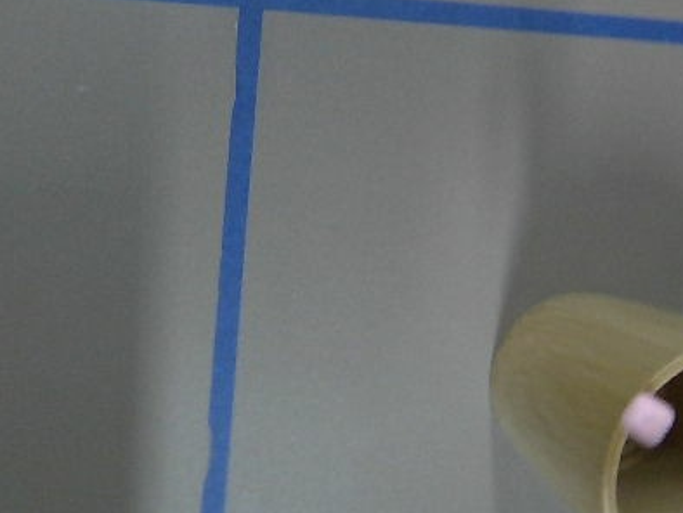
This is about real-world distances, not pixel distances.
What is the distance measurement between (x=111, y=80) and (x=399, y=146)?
12.4cm

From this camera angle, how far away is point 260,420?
345 mm

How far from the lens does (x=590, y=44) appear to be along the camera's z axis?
34.2cm

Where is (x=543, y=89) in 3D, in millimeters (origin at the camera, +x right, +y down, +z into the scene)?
(87, -72, 342)

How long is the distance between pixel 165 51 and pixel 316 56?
6.3 cm

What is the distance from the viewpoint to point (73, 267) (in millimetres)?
336

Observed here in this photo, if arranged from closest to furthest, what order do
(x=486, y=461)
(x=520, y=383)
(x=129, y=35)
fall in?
1. (x=520, y=383)
2. (x=129, y=35)
3. (x=486, y=461)

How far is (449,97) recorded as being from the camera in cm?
34.0

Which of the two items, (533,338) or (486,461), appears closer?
(533,338)

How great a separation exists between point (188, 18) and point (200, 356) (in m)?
0.142

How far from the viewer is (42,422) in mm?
340

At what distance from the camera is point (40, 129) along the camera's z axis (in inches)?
13.05

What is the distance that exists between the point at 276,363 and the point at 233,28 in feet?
0.468

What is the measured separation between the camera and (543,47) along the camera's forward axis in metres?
0.341

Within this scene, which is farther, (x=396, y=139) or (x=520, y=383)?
(x=396, y=139)

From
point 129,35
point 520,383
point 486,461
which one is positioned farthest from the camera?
point 486,461

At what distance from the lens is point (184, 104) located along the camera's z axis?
1.096ft

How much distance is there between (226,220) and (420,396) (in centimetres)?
11.2

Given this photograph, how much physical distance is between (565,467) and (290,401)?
130mm

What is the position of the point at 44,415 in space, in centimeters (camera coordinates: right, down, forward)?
(-12.4, 6.6, 34.0)

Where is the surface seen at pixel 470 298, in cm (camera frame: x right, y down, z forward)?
(5.6, 1.8, 34.7)

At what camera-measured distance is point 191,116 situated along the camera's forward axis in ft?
1.098

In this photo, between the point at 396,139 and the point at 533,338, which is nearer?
the point at 533,338
